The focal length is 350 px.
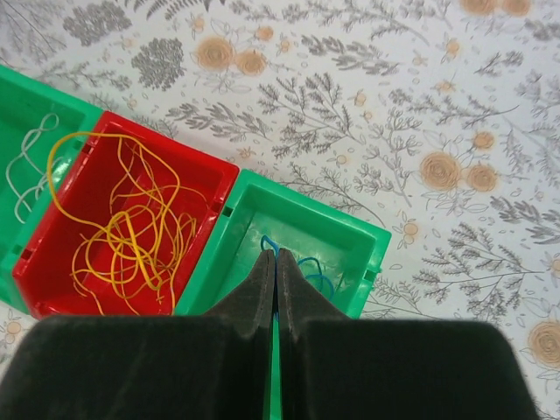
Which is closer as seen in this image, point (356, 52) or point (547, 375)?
point (547, 375)

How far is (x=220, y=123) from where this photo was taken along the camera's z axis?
350mm

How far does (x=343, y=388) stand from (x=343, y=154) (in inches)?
12.77

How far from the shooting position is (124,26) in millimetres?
374

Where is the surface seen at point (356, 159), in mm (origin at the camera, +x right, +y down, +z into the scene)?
(75, -53, 339)

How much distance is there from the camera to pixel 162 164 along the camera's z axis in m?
0.284

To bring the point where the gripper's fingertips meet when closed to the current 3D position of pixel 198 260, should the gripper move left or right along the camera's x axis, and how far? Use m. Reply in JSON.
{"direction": "left", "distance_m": 0.057}

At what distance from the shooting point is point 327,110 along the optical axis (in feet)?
1.148

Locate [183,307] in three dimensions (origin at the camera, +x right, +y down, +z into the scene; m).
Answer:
(-0.067, 0.065, 0.238)

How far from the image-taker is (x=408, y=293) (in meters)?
0.315

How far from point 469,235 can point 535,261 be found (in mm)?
64

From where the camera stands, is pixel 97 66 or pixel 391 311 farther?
pixel 97 66

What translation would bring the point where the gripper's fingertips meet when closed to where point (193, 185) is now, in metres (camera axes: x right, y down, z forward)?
(-0.073, -0.044, 0.147)

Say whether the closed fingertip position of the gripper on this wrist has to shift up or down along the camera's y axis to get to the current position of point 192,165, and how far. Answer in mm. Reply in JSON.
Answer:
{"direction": "up", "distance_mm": 56}

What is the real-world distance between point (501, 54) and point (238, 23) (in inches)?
11.09

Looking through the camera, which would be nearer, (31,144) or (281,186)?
(281,186)

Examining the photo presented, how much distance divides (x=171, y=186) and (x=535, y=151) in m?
0.352

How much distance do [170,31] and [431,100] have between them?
11.34 inches

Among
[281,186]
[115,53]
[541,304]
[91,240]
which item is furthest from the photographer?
[115,53]

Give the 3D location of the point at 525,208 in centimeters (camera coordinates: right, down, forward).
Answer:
(23.5, -0.5, 32.6)

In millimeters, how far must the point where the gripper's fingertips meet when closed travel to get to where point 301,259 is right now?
173

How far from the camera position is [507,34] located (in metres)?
0.361

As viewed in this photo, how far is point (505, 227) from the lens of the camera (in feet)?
1.062

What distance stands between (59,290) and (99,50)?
0.840ft

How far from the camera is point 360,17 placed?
0.369m

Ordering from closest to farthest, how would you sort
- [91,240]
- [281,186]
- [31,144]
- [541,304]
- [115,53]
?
[281,186]
[91,240]
[541,304]
[31,144]
[115,53]

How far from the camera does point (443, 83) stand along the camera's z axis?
352 millimetres
